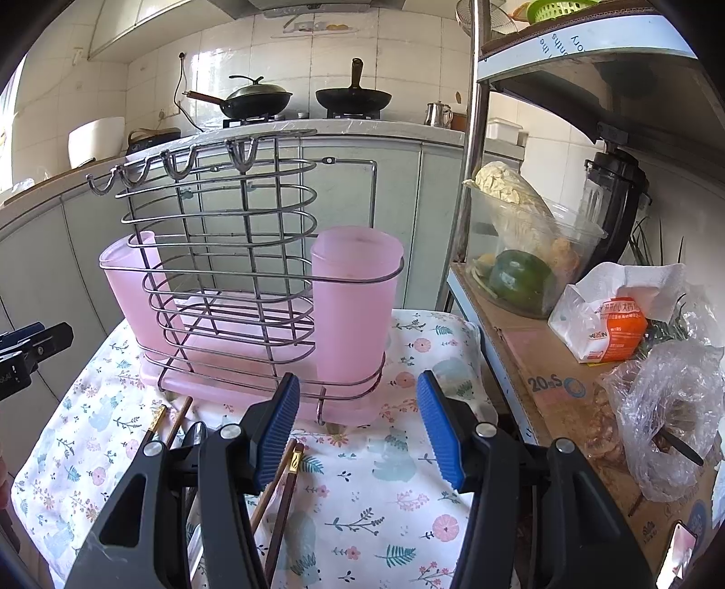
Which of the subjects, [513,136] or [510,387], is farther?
[513,136]

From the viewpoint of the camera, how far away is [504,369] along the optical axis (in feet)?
0.953

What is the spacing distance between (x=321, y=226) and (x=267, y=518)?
892mm

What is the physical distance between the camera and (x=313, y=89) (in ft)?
3.488

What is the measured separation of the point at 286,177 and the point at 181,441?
84.5 cm

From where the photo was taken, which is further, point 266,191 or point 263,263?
point 263,263

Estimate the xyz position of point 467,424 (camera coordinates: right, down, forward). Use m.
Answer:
(0.033, 0.036, 0.078)

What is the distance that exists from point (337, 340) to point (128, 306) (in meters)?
0.204

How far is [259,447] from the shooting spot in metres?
0.070

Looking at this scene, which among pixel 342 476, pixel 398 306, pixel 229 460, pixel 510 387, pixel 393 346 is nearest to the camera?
pixel 229 460

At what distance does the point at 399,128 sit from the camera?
0.740 metres

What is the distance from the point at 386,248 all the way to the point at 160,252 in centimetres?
117.4

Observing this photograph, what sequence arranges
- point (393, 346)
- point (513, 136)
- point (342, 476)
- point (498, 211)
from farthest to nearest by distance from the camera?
point (513, 136)
point (498, 211)
point (393, 346)
point (342, 476)

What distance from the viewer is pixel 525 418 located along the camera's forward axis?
0.234 metres

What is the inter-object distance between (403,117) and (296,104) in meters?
0.544

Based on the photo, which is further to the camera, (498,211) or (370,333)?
(498,211)

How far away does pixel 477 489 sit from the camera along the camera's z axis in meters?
0.059

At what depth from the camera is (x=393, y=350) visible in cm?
32.3

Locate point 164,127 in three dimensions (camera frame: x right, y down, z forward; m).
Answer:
(-1.140, -1.047, 1.046)

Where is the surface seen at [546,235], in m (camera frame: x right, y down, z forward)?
(0.272, -0.107, 0.334)

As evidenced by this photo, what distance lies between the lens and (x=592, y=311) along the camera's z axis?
0.256 metres

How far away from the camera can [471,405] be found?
246 millimetres

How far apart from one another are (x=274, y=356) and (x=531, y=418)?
0.877 feet
